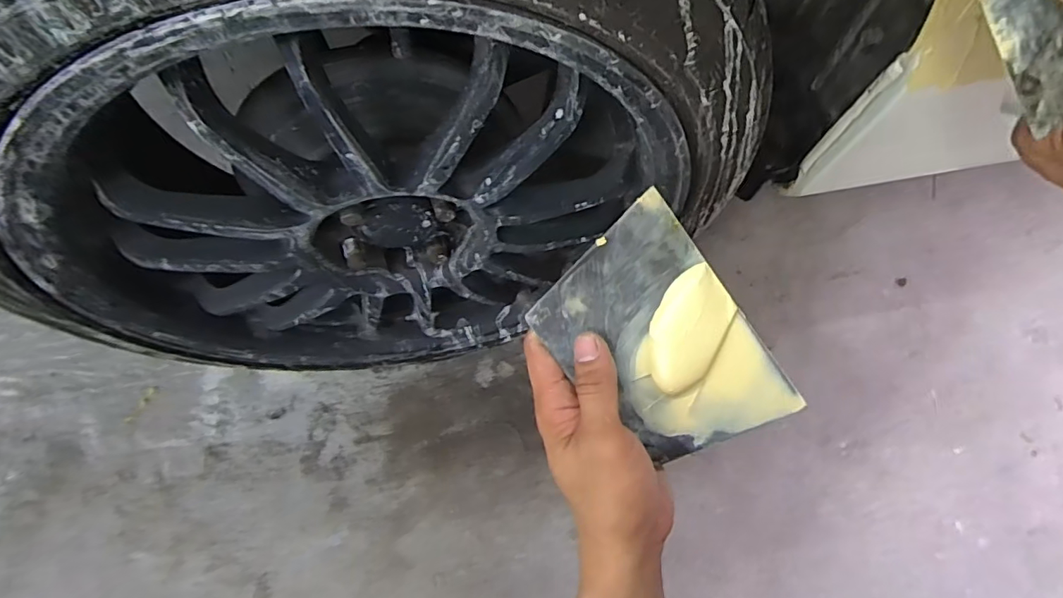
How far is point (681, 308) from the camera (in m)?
0.290
